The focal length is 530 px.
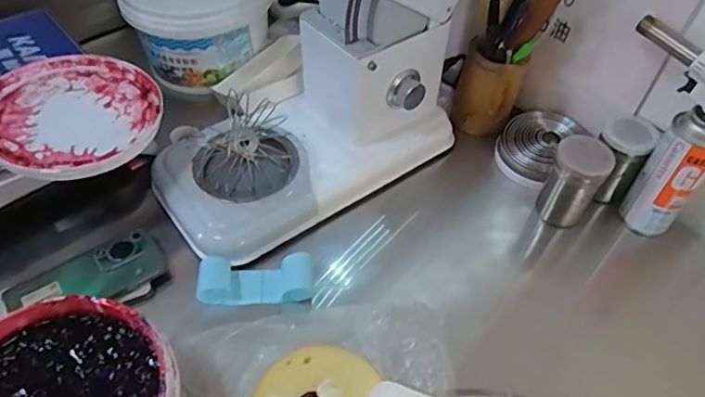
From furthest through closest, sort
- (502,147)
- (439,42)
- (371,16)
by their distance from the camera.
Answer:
1. (502,147)
2. (439,42)
3. (371,16)

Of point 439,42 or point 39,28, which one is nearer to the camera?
point 439,42

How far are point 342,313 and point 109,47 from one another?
737 millimetres

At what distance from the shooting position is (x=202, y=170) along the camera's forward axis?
0.688 m

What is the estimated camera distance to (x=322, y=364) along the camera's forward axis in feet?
1.825

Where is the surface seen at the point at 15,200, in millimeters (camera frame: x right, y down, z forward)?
(-409, 3, 640)

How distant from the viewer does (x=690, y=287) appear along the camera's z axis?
2.529ft

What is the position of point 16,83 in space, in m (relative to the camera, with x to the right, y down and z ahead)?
(-0.420, -0.144, 0.659)

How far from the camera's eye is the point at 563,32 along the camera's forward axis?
718 mm

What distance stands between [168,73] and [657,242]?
2.581ft

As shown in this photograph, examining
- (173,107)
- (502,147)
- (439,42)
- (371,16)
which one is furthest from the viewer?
(173,107)

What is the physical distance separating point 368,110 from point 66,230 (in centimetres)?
43.9

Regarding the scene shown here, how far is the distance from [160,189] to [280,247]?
182mm

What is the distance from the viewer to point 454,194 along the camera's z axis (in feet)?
3.482

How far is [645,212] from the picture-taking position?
680 millimetres

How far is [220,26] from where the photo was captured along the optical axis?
78.8cm

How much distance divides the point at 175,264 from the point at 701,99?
0.702m

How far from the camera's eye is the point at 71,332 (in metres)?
0.497

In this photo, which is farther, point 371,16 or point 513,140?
point 513,140

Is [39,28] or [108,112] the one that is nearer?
[108,112]

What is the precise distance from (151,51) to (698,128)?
75.5 centimetres

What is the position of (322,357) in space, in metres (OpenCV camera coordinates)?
(-0.032, 0.169, 0.560)

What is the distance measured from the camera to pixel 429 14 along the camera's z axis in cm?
65.6
